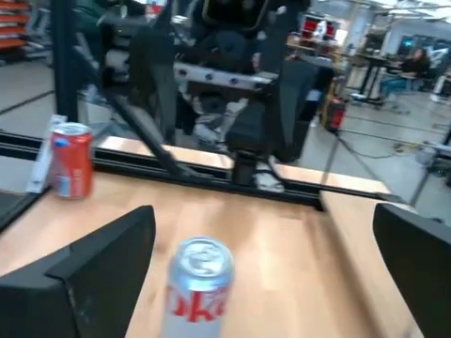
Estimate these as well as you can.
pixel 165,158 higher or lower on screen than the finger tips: higher
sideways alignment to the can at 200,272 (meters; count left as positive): +0.040
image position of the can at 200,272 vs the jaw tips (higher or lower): lower
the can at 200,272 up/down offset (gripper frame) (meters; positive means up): -0.124
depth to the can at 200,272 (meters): 0.268
